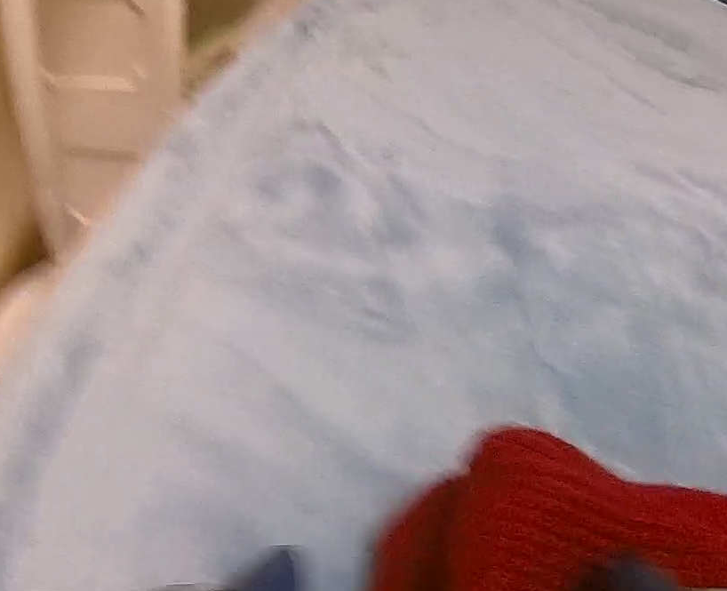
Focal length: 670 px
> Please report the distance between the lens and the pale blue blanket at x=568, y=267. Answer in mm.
361
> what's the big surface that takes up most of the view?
it's a pale, bluish-white fabric surface with soft wrinkles, maybe a bed cover.
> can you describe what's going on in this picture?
a wrinkled, pale bluish-white cloth fills most of the view, with a red ribbed knit item at the bottom right. dark gripper tips poke in along the bottom edge. at the top left, past the edge of the cloth, there's a cream-colored piece with panels or slats, and the whole shot is a bit blurry.
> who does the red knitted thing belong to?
there's no way to tell from the photo who owns it.
